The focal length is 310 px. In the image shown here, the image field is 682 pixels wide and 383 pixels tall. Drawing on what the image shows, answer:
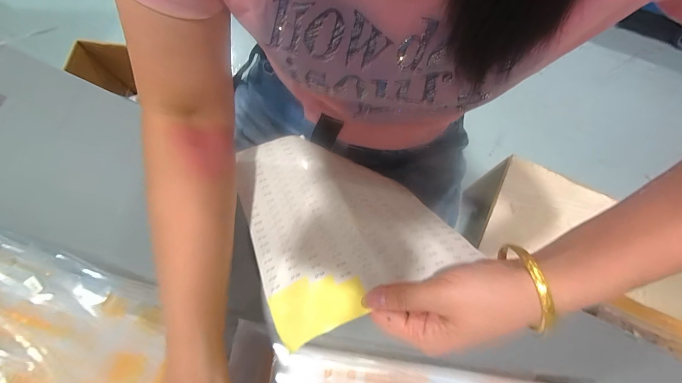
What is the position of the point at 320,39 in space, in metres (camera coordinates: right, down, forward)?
(-0.015, -0.111, 0.223)

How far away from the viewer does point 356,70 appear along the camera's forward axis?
0.814 feet

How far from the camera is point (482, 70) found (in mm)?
221

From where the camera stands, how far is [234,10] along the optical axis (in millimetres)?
234

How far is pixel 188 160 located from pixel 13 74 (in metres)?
0.396

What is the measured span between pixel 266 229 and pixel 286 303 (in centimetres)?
8.5

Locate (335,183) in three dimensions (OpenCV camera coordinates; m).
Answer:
(-0.006, -0.009, 0.326)

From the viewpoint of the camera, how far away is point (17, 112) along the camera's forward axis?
41.0cm

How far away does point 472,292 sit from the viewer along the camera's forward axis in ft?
0.664

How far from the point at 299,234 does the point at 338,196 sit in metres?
0.055

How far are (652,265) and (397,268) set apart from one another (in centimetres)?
16.3

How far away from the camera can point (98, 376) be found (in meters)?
0.296

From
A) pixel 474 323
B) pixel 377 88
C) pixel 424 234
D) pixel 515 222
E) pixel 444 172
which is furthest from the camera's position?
pixel 515 222

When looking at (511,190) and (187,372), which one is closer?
(187,372)

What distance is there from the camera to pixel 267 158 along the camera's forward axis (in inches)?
14.17

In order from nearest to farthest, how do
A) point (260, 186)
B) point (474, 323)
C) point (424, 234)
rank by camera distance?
point (474, 323) < point (424, 234) < point (260, 186)

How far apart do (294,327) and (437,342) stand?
0.106m

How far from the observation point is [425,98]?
0.262 m

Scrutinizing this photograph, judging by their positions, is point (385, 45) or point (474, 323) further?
point (385, 45)

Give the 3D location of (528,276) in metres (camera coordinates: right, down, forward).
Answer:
(0.124, 0.056, 0.201)

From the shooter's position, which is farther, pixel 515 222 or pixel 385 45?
pixel 515 222

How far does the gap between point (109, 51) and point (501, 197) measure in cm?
128.1

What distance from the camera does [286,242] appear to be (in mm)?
292
